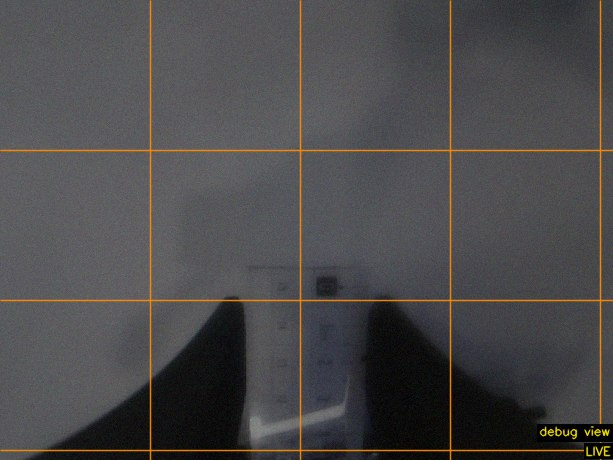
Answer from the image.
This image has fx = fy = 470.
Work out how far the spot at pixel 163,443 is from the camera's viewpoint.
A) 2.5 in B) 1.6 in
A)

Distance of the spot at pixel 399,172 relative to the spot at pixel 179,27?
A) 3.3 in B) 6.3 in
A)

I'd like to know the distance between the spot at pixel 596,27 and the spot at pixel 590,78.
0.6 in

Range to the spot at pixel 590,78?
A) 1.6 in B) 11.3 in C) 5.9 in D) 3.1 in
C)

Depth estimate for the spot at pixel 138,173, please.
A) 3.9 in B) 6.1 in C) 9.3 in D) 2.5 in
B)

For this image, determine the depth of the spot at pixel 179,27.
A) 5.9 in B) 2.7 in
A)

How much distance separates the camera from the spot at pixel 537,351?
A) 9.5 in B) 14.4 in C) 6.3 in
C)

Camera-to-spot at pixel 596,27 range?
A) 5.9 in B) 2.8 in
A)

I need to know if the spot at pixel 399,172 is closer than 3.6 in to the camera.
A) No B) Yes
A)

